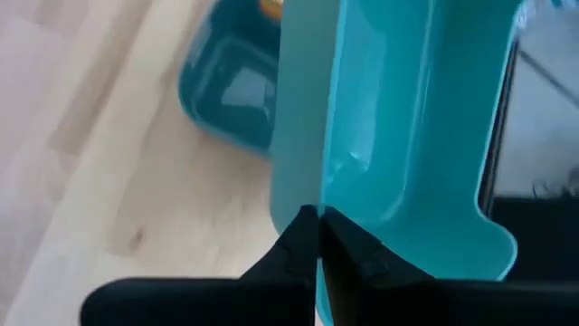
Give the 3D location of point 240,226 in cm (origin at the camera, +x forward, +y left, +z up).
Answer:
(32.4, 5.6, -6.8)

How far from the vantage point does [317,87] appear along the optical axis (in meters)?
0.109

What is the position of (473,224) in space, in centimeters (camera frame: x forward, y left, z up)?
(18.9, -11.9, -3.8)

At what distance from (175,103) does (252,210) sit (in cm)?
14.1

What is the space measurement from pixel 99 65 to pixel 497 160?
584 mm

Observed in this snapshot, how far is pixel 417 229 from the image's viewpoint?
0.207 m

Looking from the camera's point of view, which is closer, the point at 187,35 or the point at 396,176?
the point at 396,176

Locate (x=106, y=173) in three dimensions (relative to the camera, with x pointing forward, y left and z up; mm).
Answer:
(275, 174, -8)

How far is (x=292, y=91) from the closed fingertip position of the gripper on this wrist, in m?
0.056

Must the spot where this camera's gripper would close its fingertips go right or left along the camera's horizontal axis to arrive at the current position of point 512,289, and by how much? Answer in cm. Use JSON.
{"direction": "right", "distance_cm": 1.6}

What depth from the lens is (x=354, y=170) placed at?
0.667 feet

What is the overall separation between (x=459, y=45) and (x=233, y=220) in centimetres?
25.9

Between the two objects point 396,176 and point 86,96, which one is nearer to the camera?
point 396,176

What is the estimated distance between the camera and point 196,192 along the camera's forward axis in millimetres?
307

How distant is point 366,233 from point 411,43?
17.2cm

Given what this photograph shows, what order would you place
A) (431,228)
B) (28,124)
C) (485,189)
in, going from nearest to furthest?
(431,228), (28,124), (485,189)

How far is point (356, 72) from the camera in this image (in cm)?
18.9

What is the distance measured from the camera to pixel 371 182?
21.1 centimetres

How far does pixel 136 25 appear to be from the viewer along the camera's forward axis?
0.960 ft

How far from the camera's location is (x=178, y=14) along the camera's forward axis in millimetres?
310

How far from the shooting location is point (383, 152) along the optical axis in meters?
0.211

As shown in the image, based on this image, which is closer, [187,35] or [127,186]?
[127,186]

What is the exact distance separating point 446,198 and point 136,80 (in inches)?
11.69

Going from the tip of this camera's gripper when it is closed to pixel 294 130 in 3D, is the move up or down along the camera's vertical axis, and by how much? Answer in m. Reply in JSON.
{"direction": "up", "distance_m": 0.034}

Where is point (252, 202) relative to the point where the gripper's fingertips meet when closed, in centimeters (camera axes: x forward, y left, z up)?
(22.2, 5.3, -2.3)

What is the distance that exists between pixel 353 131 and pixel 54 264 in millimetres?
278

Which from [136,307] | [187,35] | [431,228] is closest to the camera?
[136,307]
